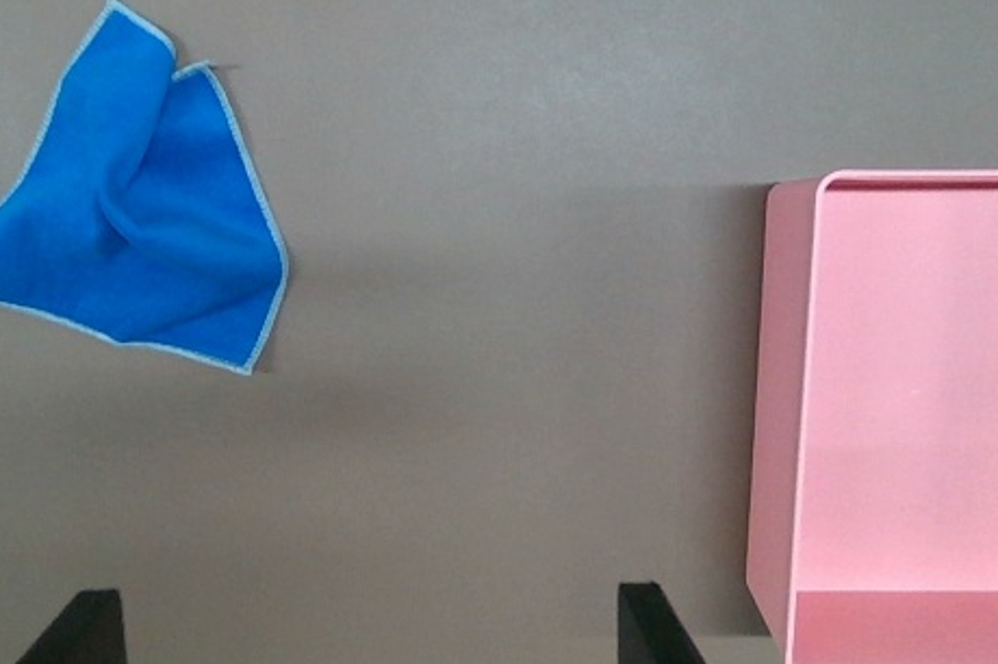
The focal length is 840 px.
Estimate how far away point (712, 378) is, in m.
0.597
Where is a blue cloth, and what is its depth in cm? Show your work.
Location: (133, 235)
Edges: (38, 141), (284, 283)
Apparent size = √((284 - 38)² + (283 - 141)²) = 284 px
Real size ≈ 19.7 cm
Depth = focal length × real size / apparent size = 840 × 19.7 / 284 = 58.3 cm
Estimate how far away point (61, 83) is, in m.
0.575
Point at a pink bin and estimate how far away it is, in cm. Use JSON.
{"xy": [933, 521], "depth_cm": 60.5}
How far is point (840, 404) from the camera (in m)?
0.592
